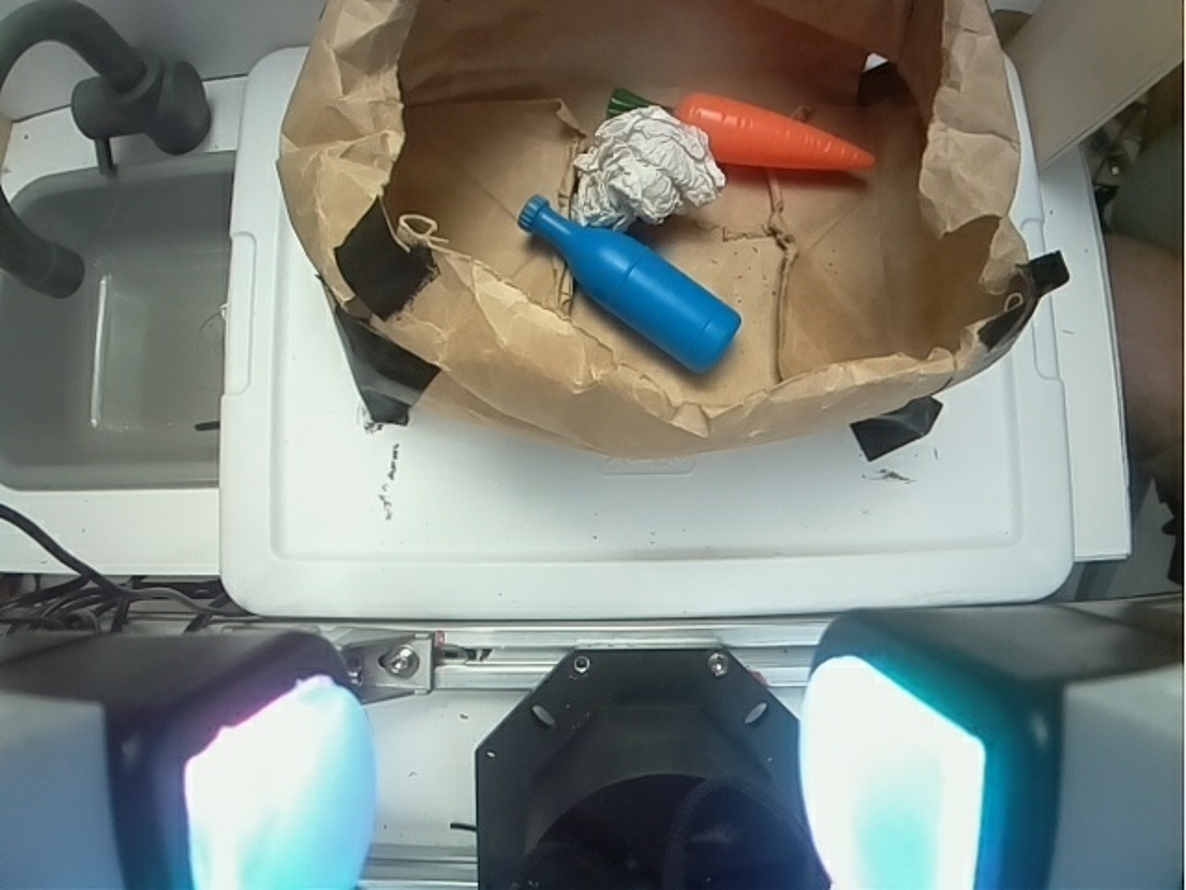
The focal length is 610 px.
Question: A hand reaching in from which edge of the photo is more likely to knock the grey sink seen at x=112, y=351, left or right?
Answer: left

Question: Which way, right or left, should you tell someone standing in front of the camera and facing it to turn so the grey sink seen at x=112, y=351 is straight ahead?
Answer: right

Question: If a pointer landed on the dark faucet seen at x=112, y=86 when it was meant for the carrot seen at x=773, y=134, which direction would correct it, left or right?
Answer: right

